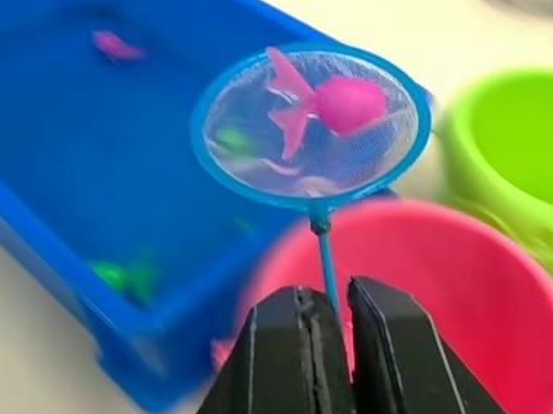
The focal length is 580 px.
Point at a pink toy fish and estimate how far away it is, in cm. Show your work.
Location: (117, 50)
Endpoints: (94, 36), (135, 59)
Span in pixels = sqrt((135 - 94)**2 + (59 - 36)**2) = 47 px
Real span ~ 3.3 cm
Distance = focal length * real span / span in pixels = 580 * 3.3 / 47 = 40.7 cm
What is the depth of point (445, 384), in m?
0.07
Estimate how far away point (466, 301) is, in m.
0.24
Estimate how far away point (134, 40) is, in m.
0.41
